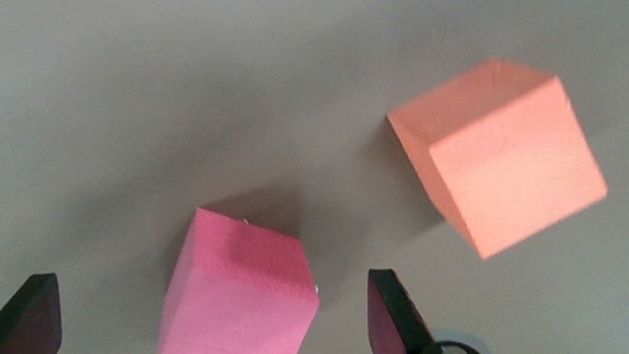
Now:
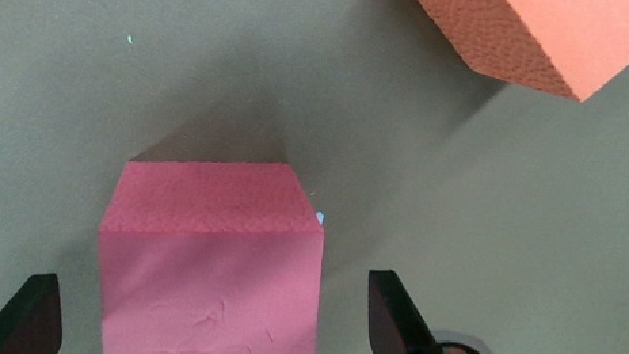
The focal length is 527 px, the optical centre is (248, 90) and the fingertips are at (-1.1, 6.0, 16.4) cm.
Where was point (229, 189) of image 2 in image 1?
[264, 252]
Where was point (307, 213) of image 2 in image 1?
[310, 286]
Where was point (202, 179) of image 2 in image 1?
[247, 239]
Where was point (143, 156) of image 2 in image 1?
[209, 207]
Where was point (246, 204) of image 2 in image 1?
[274, 268]
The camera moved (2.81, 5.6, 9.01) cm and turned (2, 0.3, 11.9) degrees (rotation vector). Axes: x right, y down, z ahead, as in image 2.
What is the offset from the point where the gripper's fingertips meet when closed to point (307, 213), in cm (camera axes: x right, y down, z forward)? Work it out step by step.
Match in image 1: (310, 286)
Lens distortion: small
Without the rotation = (310, 286) rotated by (-2, -0.3, -11.9) degrees = (350, 290)
Shift in y = 290 − 213 = 77 px
Pixels from centre = 290 − 90 = 200 px
Depth = (focal length × move down − pixels from centre × move ahead) ÷ shift = (527 × 5.6 − 200 × 9.01) ÷ 77 = (2951.2 − 1802) ÷ 77 = 1149.2 ÷ 77 = 14.9 cm
Right of the camera = (x − centre x) × depth ÷ focal length = (307 − 248) × 14.9 ÷ 527 = 1.7 cm
Down from the camera = (y − centre y) × depth ÷ focal length = (213 − 90) × 14.9 ÷ 527 = 3.5 cm
Offset = (right, down, depth) − fingertips = (1.7, 3.5, 14.9) − (-1.1, 6.0, 16.4) = (2.8, -2.5, -1.5) cm
Between the fingers? no
